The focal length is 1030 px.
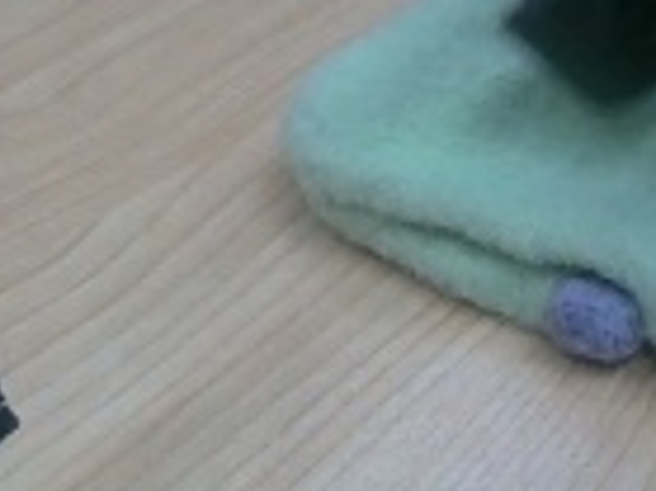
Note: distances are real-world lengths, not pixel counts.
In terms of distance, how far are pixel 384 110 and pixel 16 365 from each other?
0.078 m

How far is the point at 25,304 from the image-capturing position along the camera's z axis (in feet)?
0.632

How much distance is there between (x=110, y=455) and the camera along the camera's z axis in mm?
164

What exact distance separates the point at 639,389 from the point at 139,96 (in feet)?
0.448

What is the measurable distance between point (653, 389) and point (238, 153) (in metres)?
0.102

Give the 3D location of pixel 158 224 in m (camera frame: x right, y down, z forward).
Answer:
(-0.033, -0.004, 0.206)

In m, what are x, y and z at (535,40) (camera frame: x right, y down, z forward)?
(0.032, -0.032, 0.157)

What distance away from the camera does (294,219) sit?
0.202m

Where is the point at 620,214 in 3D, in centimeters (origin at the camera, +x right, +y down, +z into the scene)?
(4.7, -0.5, 16.3)

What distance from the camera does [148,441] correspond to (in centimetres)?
16.5

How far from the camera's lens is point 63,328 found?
0.614 ft

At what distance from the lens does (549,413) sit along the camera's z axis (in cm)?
15.9

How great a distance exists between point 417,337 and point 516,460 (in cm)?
2.9

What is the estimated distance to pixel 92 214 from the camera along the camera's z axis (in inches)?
8.28

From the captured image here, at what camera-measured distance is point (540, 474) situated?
5.96 inches

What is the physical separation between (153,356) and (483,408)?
5.7 centimetres

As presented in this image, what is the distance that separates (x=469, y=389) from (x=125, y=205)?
8.5cm

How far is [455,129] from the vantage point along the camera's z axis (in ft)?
0.594
